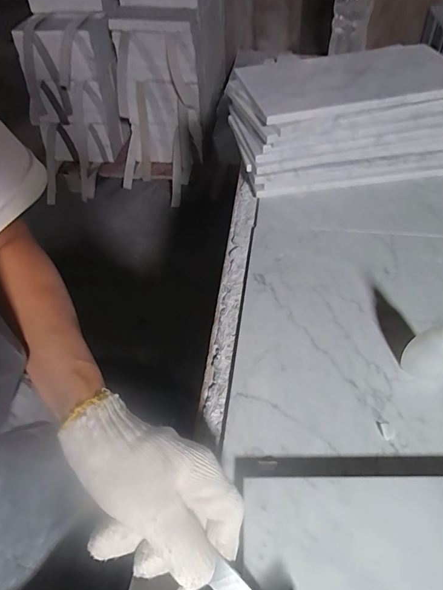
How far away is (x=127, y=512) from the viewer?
21.9 cm

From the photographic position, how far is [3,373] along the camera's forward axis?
24.4 cm

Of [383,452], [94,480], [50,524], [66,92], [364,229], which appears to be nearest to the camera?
[94,480]

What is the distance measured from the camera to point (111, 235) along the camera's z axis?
6.021 ft

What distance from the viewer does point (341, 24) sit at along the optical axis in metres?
0.670

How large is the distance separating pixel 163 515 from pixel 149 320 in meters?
1.521

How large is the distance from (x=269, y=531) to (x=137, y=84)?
1784 millimetres

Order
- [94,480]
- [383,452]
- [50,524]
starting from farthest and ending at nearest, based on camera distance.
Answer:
1. [383,452]
2. [50,524]
3. [94,480]

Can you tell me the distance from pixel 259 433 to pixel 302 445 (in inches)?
1.51

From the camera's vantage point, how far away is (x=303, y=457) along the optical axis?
30.8 centimetres

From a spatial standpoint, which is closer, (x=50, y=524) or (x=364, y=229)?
(x=50, y=524)

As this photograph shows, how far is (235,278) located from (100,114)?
1.568 m

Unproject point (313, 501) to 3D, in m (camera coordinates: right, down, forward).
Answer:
(0.069, 0.155, 0.266)

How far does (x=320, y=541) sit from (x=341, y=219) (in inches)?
15.38

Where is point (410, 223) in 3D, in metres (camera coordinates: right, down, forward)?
(0.251, -0.093, 0.498)

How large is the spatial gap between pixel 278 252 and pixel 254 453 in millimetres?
248

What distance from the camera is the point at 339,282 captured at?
1.421ft

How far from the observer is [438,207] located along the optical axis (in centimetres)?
51.5

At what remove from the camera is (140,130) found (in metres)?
1.749

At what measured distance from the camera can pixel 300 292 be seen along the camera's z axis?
43.1 cm

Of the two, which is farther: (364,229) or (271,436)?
(364,229)

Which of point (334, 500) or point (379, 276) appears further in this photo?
point (379, 276)

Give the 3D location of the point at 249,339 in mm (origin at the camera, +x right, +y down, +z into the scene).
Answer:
(30, 48, 393)
